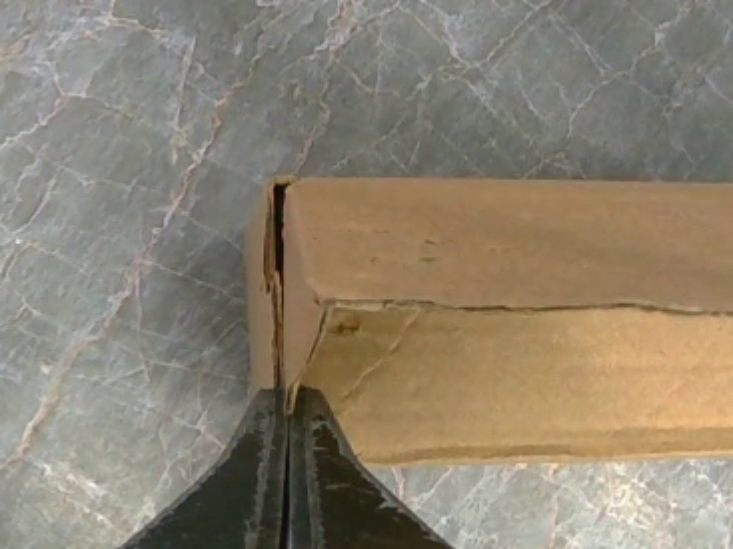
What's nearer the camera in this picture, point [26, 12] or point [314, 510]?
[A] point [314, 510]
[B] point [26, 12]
[A] point [314, 510]
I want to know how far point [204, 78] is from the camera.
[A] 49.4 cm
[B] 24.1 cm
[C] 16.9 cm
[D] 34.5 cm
[B] 24.1 cm
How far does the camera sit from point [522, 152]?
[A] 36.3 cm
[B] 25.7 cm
[B] 25.7 cm
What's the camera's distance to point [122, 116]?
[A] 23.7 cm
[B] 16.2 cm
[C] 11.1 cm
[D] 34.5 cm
[A] 23.7 cm
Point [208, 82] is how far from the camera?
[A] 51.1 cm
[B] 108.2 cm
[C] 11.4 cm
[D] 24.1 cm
[D] 24.1 cm
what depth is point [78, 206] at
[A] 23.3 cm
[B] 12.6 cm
[A] 23.3 cm
